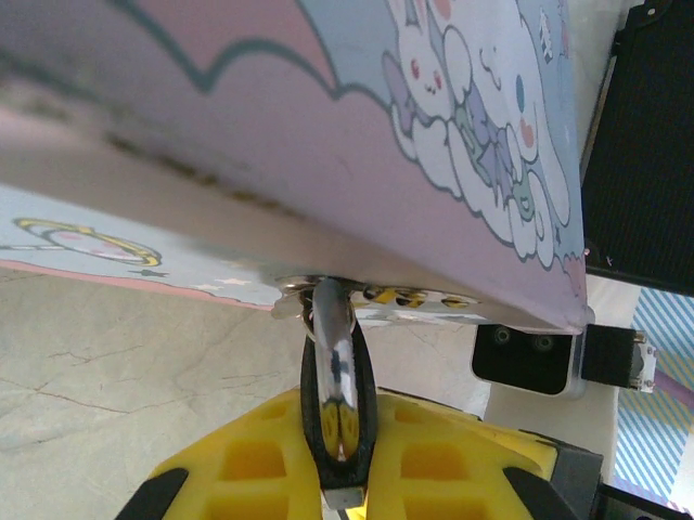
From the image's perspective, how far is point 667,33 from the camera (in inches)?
16.75

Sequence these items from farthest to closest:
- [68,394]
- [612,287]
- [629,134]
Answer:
1. [612,287]
2. [629,134]
3. [68,394]

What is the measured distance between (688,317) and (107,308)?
2.137 ft

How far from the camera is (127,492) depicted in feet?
0.486

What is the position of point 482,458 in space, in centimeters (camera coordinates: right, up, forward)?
(2.2, -3.1, 6.6)

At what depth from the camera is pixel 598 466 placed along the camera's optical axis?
12.2cm

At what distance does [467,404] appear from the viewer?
38.3 centimetres

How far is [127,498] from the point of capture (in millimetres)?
149

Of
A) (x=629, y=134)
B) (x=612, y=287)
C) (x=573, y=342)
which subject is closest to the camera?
(x=573, y=342)

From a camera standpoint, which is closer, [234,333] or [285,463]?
[285,463]

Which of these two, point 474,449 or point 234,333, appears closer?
point 474,449

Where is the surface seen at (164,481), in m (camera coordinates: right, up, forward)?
(-0.026, -0.032, 0.062)

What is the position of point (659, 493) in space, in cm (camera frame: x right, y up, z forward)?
(39.7, -28.9, 52.6)

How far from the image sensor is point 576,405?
0.174 m

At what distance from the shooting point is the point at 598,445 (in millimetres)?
168

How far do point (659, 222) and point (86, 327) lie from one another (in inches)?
19.41

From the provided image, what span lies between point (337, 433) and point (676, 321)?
63.8 cm

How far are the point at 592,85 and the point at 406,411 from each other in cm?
49.3

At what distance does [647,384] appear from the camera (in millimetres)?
174

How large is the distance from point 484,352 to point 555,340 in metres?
0.030

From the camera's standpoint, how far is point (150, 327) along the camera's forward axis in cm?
14.1

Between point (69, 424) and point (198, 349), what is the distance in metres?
0.045
